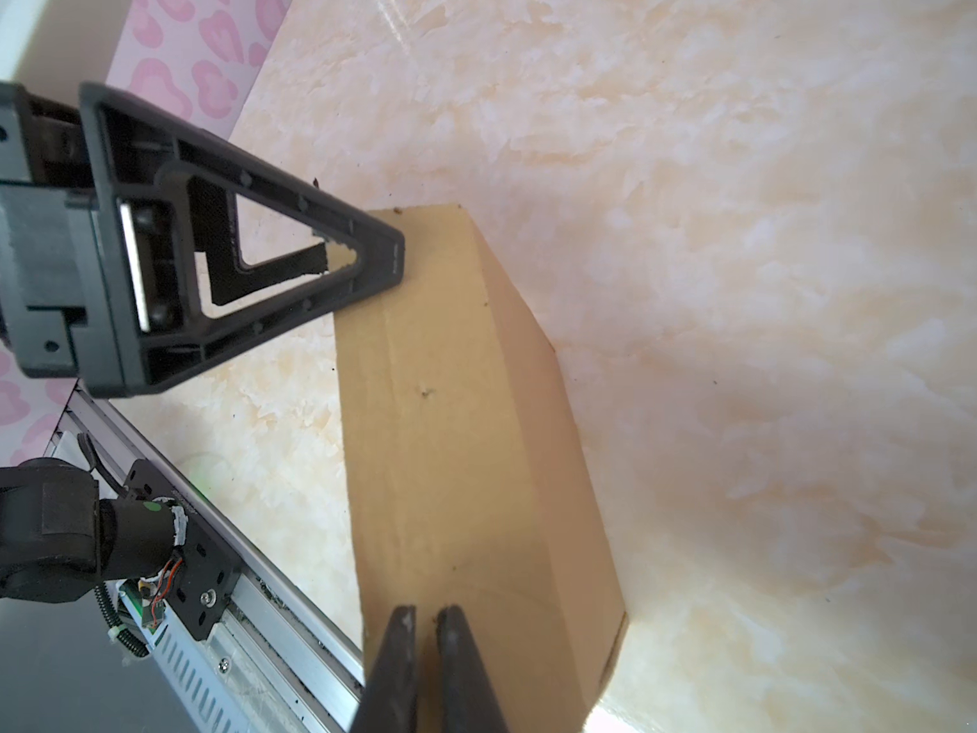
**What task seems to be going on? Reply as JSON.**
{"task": "handling a cardboard box with robot grippers"}

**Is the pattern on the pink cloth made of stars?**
No, it's made of hearts.

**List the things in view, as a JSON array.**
["cardboard box", "marbled surface", "black robot gripper", "pair of dark gripper fingertips", "metal rail", "wires", "pink patterned material"]

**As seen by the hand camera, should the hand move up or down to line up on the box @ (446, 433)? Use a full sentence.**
The gripper, to aim squarely at the box @ (446, 433), must move in the image up.

